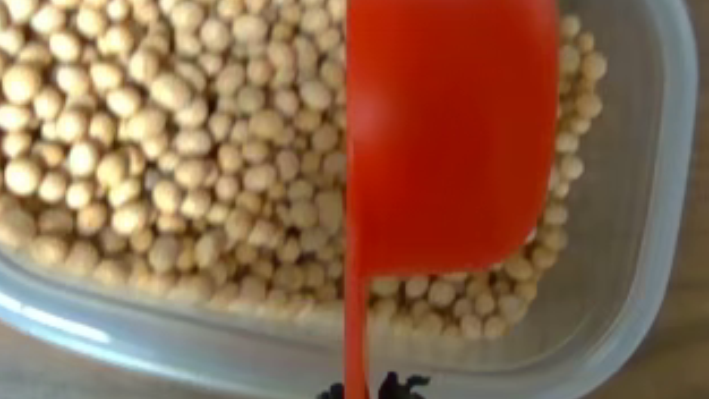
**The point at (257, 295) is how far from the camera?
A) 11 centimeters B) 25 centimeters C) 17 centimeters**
C

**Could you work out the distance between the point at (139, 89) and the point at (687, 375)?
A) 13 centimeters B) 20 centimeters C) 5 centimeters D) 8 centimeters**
B

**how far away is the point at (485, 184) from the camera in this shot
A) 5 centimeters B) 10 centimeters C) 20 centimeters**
B

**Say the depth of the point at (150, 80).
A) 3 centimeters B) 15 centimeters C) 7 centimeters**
B

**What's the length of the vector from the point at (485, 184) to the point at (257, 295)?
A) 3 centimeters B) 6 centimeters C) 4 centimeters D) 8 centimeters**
D

